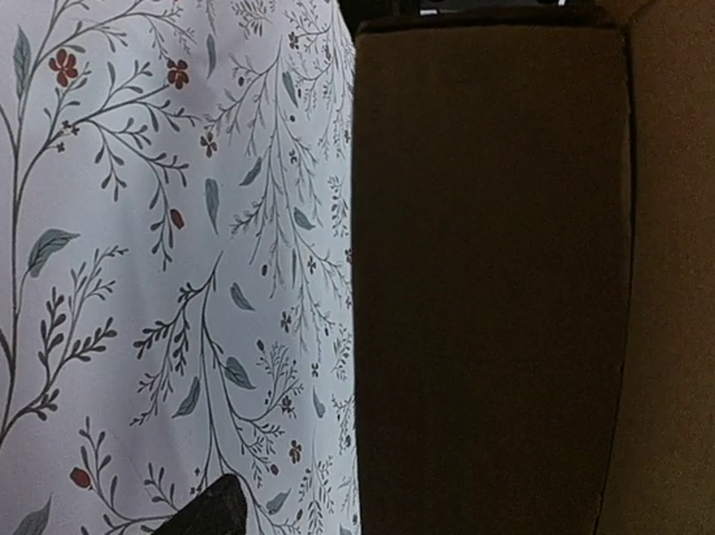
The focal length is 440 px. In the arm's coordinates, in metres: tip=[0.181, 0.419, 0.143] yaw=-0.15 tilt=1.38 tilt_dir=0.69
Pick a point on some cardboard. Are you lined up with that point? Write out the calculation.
Cardboard: pixel (615, 394)
Where the gripper would land, going straight down: (77, 451)
Error right in the picture ≈ -0.021 m (measured in the arm's xy plane; from this camera angle, the point appears right of the landing spot)
Error up in the picture ≈ 0.019 m
Picture right, in the arm's axes = (cos(yaw), sin(yaw)) = (cos(-0.15), sin(-0.15)) = (0.989, -0.149)
Picture up, in the arm's axes = (-sin(yaw), cos(yaw)) = (0.149, 0.989)
Move = error right × picture right + error up × picture up = -0.021 × (0.989, -0.149) + 0.019 × (0.149, 0.989) = (-0.018, 0.022) m
Goal = tip + move = (0.181, 0.419) + (-0.018, 0.022) = (0.163, 0.441) m
Distance to move = √((-0.018)² + 0.022²) = 0.028 m
Lined up (within 0.02 m)? 0.028 ≥ 0.02, so no
